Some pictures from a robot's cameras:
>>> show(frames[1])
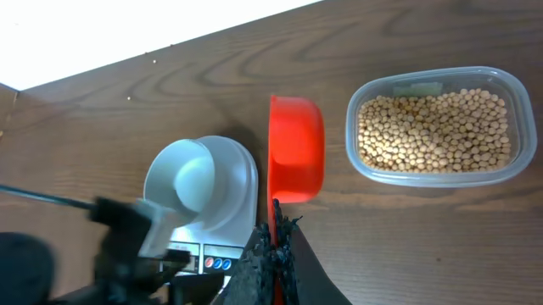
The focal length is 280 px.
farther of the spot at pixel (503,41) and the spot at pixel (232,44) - the spot at pixel (232,44)
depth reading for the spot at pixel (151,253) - 23 cm
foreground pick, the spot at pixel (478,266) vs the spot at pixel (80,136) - the spot at pixel (478,266)
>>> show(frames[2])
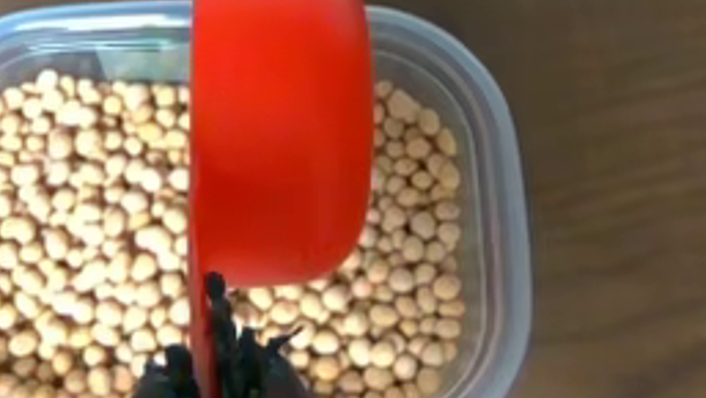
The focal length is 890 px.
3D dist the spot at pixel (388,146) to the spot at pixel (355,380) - 6 cm
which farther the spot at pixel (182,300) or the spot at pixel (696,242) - the spot at pixel (696,242)
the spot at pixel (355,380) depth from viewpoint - 23 cm
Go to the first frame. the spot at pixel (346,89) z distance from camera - 40 cm
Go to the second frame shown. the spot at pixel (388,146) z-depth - 25 cm
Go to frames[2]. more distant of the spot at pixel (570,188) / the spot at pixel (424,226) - the spot at pixel (570,188)
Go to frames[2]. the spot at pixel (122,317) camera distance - 23 cm
